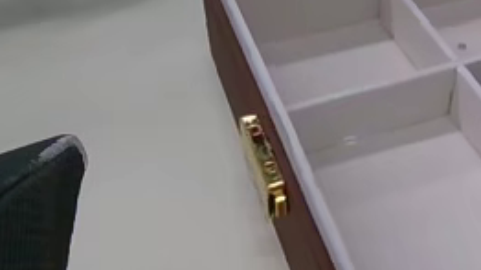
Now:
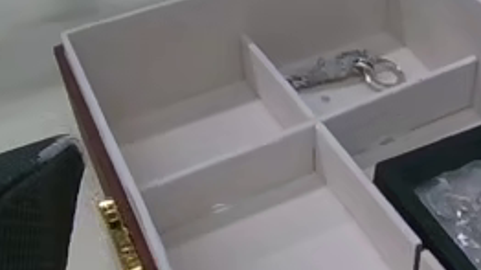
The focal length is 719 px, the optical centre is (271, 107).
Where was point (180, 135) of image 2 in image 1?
[313, 65]
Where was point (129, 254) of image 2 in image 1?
[271, 168]
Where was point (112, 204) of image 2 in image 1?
[256, 119]
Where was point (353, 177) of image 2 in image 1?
out of view
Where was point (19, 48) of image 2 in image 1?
out of view
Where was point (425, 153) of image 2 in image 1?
out of view
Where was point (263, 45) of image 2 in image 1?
out of view
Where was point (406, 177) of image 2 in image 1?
out of view
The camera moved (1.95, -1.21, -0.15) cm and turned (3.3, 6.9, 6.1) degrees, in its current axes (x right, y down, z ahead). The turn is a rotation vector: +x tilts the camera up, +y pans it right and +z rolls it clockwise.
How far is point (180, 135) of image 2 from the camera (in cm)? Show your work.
Match in image 1: (313, 65)
Lens distortion: small
Without the rotation = (313, 65) rotated by (-3.3, -6.9, -6.1) degrees = (224, 107)
Shift in x = 224 - 180 = 44 px
Pixels from centre = 224 - 271 = -47 px
Depth = (focal length · move right - pixels from centre · move ahead) / shift = (719 · 1.95 - (-47) · (-0.15)) / 44 = (1402.05 - 7.05) / 44 = 1395 / 44 = 31.7 cm
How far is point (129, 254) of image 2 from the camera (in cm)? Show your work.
Match in image 1: (271, 168)
Lens distortion: small
Without the rotation = (271, 168) rotated by (-3.3, -6.9, -6.1) degrees = (193, 215)
Shift in x = 193 - 129 = 64 px
Pixels from centre = 193 - 271 = -78 px
Depth = (focal length · move right - pixels from centre · move ahead) / shift = (719 · 1.95 - (-78) · (-0.15)) / 64 = (1402.05 - 11.7) / 64 = 1390.35 / 64 = 21.7 cm
